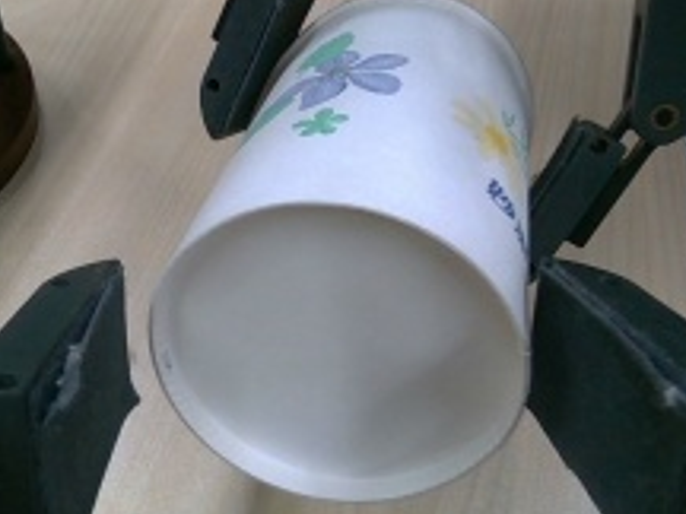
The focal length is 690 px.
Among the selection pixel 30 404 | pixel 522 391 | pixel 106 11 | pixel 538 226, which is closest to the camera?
pixel 30 404

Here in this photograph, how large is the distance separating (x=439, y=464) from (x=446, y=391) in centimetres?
1.3

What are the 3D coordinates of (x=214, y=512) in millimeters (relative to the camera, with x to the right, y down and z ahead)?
(-30, 59, 156)

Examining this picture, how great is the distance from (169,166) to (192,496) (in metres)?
0.10

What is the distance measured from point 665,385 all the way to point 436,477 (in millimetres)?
45

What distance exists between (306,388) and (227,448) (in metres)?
0.02

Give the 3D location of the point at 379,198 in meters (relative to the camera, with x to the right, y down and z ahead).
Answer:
(0.004, -0.007, 0.088)

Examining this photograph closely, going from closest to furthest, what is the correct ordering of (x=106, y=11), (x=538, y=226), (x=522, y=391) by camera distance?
(x=522, y=391) → (x=538, y=226) → (x=106, y=11)

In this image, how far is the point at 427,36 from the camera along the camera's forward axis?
0.424 ft

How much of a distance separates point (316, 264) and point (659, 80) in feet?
0.25

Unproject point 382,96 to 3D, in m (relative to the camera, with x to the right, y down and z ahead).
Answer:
(0.006, -0.025, 0.109)

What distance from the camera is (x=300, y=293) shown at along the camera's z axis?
9.4 centimetres

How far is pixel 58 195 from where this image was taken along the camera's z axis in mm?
200

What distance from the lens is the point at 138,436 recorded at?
0.16 m

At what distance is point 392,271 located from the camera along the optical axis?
0.09 metres

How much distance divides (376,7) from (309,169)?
62 mm

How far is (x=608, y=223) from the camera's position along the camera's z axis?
233 mm

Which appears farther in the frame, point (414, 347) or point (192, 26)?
point (192, 26)

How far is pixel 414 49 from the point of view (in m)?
0.12

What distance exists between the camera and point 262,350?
99 millimetres

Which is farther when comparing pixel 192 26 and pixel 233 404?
pixel 192 26

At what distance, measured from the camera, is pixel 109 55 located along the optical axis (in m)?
0.24

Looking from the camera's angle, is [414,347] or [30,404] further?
[414,347]
